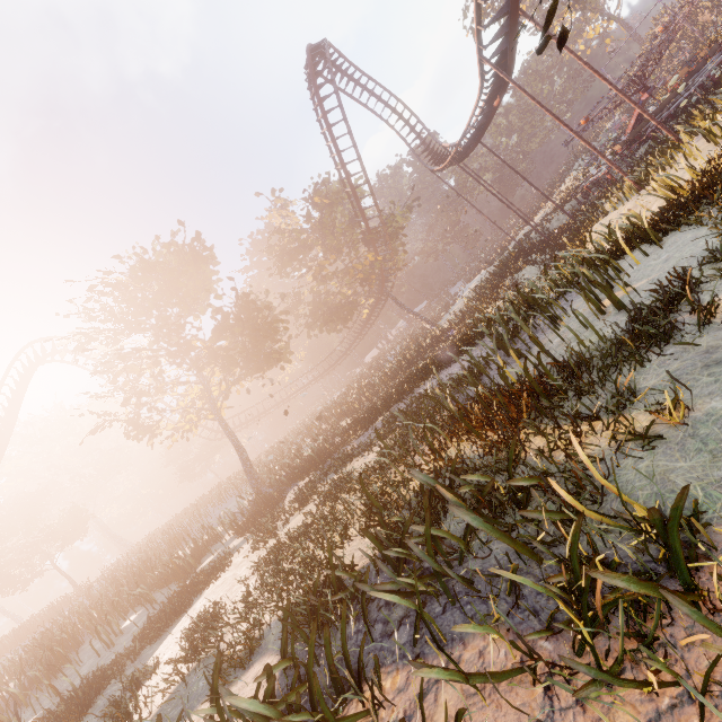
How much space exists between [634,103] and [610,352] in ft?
54.8

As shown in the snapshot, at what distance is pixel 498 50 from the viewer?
16.0 meters

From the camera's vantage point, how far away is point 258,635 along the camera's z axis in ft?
20.0

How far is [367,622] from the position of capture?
3.99m

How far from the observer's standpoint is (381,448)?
10117 millimetres

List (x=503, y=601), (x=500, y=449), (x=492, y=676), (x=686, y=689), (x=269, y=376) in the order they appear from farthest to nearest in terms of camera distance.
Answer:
(x=269, y=376), (x=500, y=449), (x=503, y=601), (x=492, y=676), (x=686, y=689)

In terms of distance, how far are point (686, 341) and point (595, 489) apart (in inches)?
102

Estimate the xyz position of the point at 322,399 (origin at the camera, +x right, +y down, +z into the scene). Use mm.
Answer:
(-7042, 7042, 65312)

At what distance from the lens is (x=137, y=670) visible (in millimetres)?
9039

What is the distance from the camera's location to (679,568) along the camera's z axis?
205 cm

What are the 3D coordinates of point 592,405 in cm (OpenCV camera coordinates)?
(295, 57, 459)

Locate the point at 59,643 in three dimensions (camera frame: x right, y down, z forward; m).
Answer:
(-11.89, 11.13, 14.22)

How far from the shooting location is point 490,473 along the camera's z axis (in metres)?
5.03

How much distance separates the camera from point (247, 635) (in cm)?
572

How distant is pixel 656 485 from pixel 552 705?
5.68ft

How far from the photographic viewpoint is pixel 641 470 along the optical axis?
3.17m

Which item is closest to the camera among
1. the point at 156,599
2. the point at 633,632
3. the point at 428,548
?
the point at 633,632

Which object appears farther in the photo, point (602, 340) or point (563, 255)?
point (563, 255)

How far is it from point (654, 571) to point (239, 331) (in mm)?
18723

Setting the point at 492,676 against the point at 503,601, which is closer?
the point at 492,676

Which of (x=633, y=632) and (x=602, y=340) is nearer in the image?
(x=633, y=632)

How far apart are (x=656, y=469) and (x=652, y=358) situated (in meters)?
2.09

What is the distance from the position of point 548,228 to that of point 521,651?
33.7m
